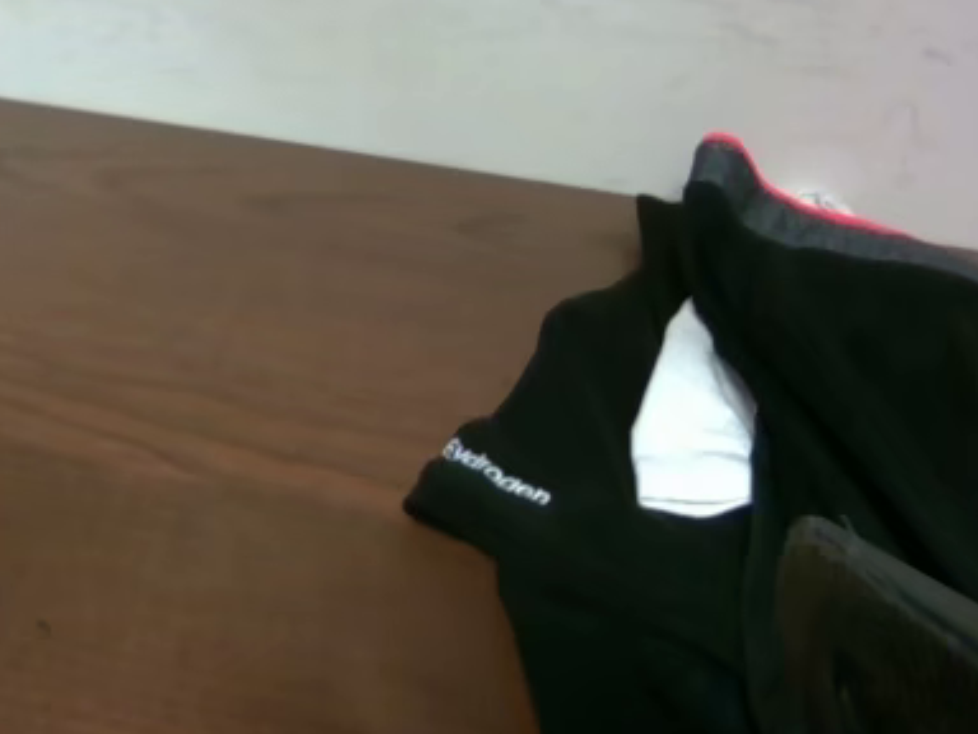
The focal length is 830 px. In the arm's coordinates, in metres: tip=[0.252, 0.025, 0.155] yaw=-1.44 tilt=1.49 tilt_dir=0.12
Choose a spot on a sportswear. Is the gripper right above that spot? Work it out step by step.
Sportswear: pixel (785, 409)
Where the gripper would land: below the picture
Gap right in the picture ≈ 0.182 m
Gap up in the picture ≈ 0.210 m
Picture right, in the arm's axes = (cos(yaw), sin(yaw)) = (cos(-1.44), sin(-1.44)) = (0.130, -0.991)
Picture up, in the arm's axes = (-sin(yaw), cos(yaw)) = (0.991, 0.130)
Move = gap right * picture right + gap up * picture up = 0.182 * (0.130, -0.991) + 0.210 * (0.991, 0.130) = (0.232, -0.153) m
Goal = tip + move = (0.252, 0.025) + (0.232, -0.153) = (0.484, -0.128) m
Distance to move = sqrt(0.232^2 + (-0.153)^2) = 0.278 m
Lined up (within 0.02 m)? 0.278 >= 0.02, so no
